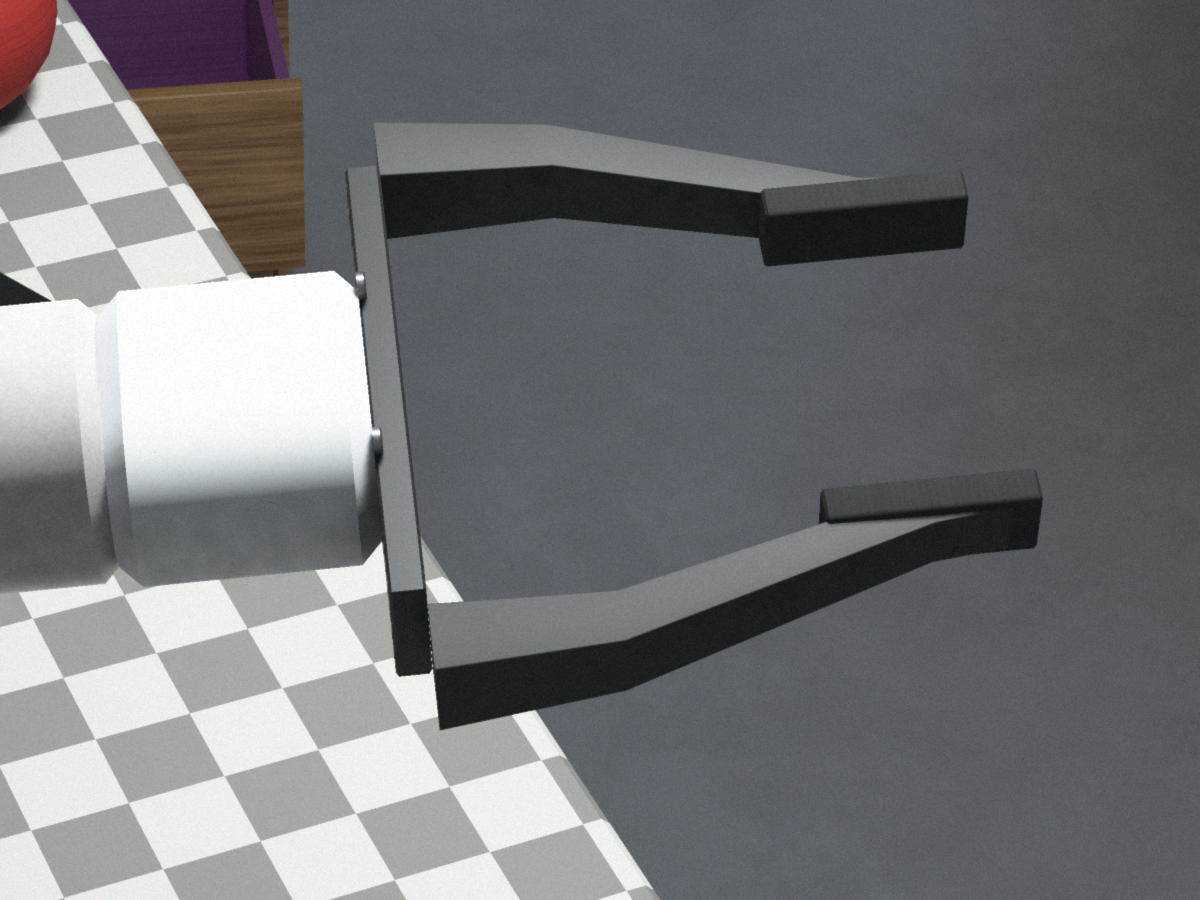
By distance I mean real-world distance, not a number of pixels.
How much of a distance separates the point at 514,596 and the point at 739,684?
151 mm

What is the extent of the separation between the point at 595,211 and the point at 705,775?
1.459 meters

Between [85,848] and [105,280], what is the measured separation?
201 mm

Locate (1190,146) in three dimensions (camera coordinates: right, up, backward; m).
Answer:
(0.416, 0.214, -2.630)

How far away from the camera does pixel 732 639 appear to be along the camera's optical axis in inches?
23.76

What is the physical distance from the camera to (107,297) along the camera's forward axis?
92.2 centimetres

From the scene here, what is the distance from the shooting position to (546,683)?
0.594m

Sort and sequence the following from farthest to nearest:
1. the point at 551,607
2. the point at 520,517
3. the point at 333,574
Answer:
1. the point at 520,517
2. the point at 333,574
3. the point at 551,607

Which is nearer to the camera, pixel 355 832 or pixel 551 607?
pixel 551 607

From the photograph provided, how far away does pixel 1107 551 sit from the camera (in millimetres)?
2273

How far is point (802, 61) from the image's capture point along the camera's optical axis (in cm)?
270.0

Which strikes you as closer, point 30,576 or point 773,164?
point 30,576

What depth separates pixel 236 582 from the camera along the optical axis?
839mm

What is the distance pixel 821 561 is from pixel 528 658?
51 millimetres

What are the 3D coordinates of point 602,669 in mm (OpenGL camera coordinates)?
(0, -35, -594)

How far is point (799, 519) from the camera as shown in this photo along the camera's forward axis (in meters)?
2.286

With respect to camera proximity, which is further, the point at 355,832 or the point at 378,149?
the point at 355,832

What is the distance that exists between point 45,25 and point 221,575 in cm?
37.8

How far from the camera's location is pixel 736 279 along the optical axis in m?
2.483

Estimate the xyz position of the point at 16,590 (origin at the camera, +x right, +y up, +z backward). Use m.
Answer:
(-0.097, -0.023, -0.620)

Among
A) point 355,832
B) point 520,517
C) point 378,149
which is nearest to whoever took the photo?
point 378,149

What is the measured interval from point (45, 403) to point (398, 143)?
0.295ft

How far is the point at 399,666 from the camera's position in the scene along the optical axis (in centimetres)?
60.6
